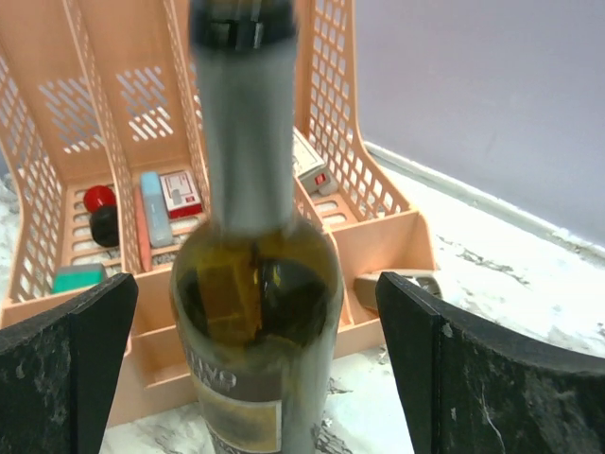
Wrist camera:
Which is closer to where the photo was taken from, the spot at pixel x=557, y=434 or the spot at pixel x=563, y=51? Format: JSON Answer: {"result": "spot at pixel x=557, y=434"}
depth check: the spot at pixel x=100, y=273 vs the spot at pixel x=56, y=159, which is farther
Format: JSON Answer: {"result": "spot at pixel x=56, y=159"}
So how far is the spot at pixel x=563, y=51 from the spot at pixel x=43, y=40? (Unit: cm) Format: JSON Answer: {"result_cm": 49.5}
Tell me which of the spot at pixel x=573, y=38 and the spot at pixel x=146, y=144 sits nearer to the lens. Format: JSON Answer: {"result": "spot at pixel x=573, y=38"}
